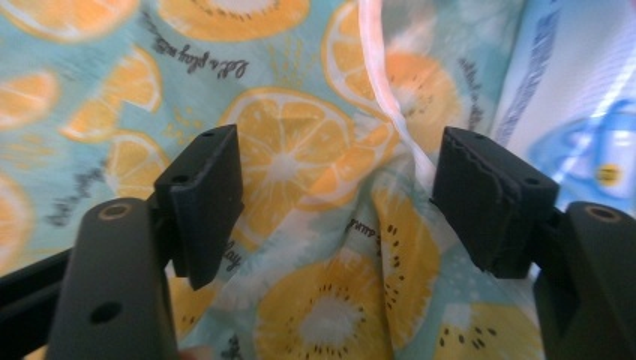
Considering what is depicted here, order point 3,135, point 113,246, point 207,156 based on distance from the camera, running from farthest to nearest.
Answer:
point 3,135
point 207,156
point 113,246

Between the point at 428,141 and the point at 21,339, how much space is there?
12.2 cm

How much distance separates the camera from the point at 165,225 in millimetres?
75

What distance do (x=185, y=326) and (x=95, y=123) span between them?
0.07 meters

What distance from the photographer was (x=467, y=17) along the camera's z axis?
12.7 cm

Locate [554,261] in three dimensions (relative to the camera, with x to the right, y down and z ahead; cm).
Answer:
(5.2, 1.8, 7.2)

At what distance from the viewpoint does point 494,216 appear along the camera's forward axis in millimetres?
80

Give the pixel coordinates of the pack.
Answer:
(593,150)

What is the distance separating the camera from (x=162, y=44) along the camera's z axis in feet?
0.39

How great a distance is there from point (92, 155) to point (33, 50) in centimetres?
4.2

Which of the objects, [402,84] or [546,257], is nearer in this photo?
[546,257]

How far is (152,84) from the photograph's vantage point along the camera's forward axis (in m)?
0.12

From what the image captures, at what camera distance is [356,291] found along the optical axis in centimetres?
10.1

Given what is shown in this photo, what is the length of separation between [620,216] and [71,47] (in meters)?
0.17

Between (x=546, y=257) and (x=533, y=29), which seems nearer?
(x=546, y=257)

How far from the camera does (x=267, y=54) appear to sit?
0.12m

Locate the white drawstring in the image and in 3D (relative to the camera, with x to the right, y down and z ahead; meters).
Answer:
(378, 83), at (0.023, -0.036, 0.121)

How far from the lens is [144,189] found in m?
0.11

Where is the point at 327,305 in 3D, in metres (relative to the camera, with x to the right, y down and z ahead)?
(0.003, 0.039, 0.101)
